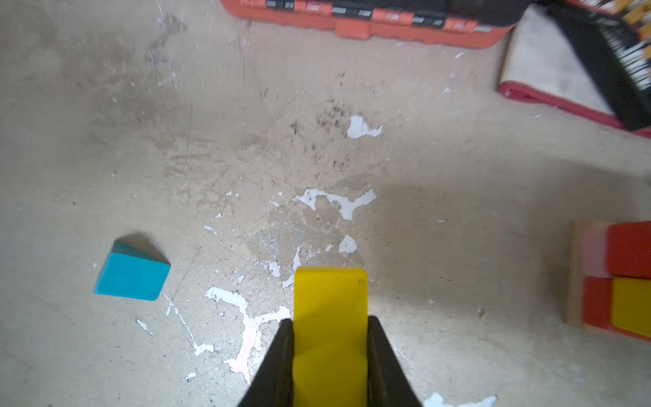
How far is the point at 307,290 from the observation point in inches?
3.20

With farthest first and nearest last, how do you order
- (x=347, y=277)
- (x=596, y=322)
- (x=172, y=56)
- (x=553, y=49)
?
(x=172, y=56), (x=553, y=49), (x=596, y=322), (x=347, y=277)

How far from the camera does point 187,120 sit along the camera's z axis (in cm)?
21.8

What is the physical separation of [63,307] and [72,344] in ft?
0.10

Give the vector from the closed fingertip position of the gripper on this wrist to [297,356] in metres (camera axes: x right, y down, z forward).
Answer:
(-0.008, -0.001, -0.015)

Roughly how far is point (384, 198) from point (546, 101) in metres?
0.15

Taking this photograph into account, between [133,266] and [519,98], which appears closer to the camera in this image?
[133,266]

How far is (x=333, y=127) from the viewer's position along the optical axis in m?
0.21

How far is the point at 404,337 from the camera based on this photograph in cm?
17.5

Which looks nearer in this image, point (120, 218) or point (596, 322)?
point (596, 322)

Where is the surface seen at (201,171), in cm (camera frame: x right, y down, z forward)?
(-11.1, -2.6, 20.8)

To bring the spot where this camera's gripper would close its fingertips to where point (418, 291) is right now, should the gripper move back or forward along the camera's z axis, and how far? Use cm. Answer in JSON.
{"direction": "forward", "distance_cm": 8.5}

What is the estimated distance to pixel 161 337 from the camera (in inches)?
7.29

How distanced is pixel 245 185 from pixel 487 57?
246mm

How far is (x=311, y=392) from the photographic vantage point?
77 mm

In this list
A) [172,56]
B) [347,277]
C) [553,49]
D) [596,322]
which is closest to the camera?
[347,277]

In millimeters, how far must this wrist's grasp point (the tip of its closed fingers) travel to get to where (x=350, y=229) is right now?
103

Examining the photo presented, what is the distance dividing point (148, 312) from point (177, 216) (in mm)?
76

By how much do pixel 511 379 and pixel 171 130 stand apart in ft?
1.11

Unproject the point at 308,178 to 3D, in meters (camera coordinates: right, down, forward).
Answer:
(-0.015, -0.019, 0.201)

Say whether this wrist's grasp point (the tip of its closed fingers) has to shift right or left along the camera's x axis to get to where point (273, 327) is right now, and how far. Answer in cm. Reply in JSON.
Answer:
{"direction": "left", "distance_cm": 3.9}

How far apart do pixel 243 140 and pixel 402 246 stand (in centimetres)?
16.5

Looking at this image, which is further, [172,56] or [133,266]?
[172,56]

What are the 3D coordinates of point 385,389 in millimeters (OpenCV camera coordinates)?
(16, 46, 60)

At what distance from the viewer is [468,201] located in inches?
7.46

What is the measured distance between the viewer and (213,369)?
17.9 cm

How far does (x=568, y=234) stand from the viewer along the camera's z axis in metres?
0.18
